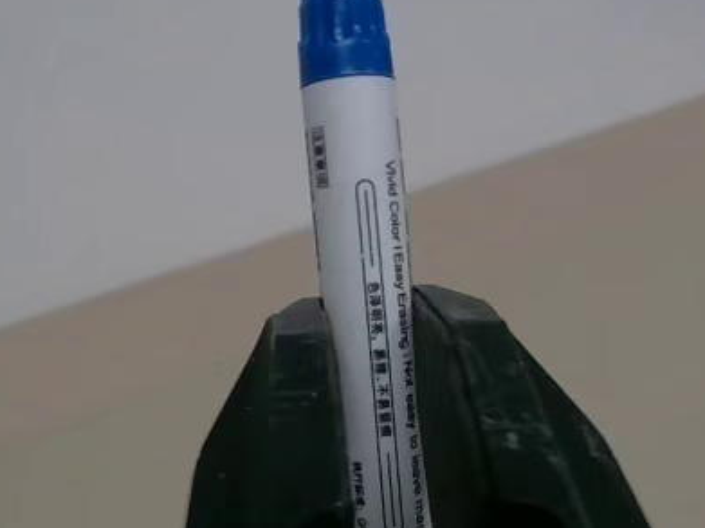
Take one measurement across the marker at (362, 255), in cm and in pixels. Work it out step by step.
True size ≈ 1.2 cm
Edges: (317, 260), (409, 251)
Size in the image = √((409 − 317)² + (260 − 251)²) = 92 px
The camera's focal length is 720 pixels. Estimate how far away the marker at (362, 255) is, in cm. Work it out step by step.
Depth = focal length × true size / size in the image = 720 × 1.2 / 92 = 9.4 cm
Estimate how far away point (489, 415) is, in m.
0.07
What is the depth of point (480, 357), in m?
0.07
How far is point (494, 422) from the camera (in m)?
0.07
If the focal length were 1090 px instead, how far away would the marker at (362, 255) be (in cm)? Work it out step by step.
Depth = focal length × true size / size in the image = 1090 × 1.2 / 92 = 14.2 cm
